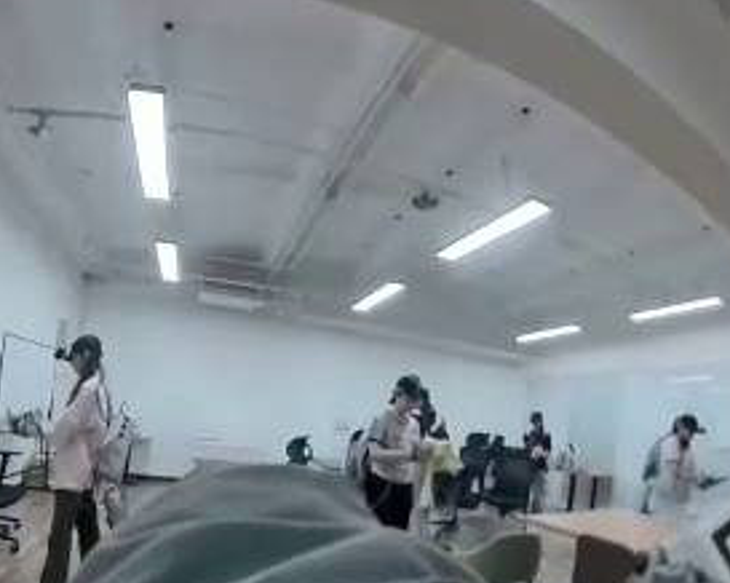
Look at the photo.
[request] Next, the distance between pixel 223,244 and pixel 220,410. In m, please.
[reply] approx. 2.32 metres
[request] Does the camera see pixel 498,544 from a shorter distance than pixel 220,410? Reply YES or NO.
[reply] YES
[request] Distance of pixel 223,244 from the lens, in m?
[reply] approx. 5.30 metres
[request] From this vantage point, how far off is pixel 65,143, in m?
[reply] approx. 2.99 metres
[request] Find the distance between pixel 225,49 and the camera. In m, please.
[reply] approx. 2.48 metres
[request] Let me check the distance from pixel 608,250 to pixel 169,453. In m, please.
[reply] approx. 6.46 metres
